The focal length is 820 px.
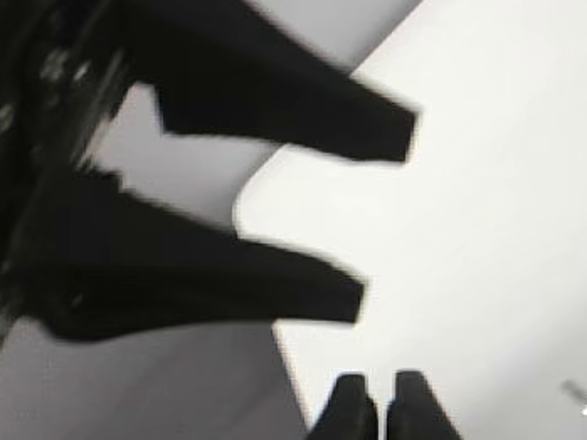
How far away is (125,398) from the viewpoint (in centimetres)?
70.1

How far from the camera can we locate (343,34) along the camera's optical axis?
1.992 ft

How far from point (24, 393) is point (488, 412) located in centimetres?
40.8

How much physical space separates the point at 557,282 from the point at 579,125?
10.4cm

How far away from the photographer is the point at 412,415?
9.9 cm

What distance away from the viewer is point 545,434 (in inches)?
14.37

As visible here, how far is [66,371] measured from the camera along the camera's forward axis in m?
0.67

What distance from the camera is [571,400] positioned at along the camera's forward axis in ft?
1.20

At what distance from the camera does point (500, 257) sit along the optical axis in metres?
0.45

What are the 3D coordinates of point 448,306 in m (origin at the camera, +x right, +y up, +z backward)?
(0.087, -0.049, -0.456)

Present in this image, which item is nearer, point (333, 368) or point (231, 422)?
point (333, 368)

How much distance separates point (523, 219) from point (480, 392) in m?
0.10

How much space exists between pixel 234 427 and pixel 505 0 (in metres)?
0.44

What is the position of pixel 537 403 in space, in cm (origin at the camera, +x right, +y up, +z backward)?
(11.5, -8.7, -37.8)

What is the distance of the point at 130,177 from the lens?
60.8 cm

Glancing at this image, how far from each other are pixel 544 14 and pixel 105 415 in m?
0.47

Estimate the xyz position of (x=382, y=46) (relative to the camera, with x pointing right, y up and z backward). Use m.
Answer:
(0.073, 0.141, -0.674)

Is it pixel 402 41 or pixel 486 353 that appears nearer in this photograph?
pixel 486 353

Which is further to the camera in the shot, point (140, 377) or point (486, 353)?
point (140, 377)

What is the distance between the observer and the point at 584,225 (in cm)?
41.6
